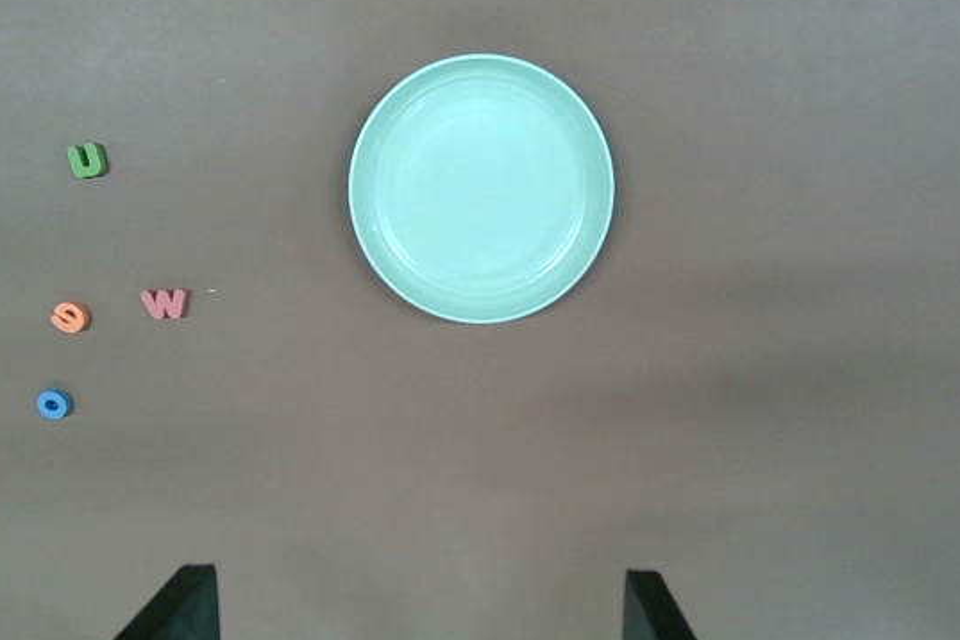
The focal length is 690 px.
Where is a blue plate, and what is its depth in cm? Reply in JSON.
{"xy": [481, 183], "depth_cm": 53.7}
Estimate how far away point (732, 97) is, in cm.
52.3
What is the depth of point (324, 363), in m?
0.585
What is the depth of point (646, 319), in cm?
57.4
